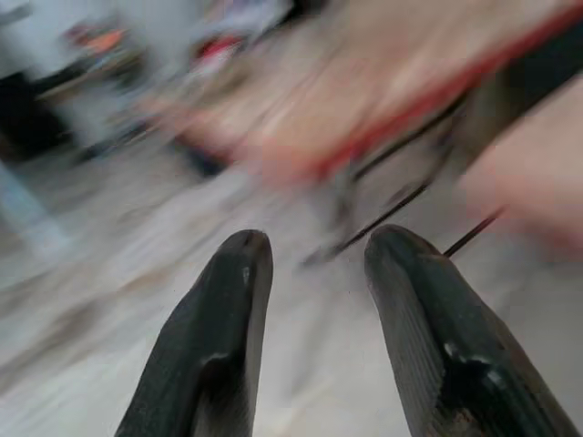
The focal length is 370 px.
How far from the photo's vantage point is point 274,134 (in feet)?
1.03

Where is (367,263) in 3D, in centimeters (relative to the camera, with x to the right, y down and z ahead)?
(2.1, 1.3, 10.4)

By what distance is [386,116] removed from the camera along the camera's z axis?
0.31m

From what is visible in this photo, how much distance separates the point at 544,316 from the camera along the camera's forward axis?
33.17 inches

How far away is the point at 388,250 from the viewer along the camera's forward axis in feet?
0.28

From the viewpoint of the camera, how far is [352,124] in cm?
29.9

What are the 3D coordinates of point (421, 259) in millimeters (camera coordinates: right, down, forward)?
(26, 8, 75)

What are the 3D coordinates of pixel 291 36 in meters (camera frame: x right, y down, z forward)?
(-0.008, -0.368, 0.743)

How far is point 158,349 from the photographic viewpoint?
62 millimetres

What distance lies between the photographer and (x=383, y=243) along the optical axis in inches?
3.53

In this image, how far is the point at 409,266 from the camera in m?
0.07

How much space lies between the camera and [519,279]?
0.94 meters
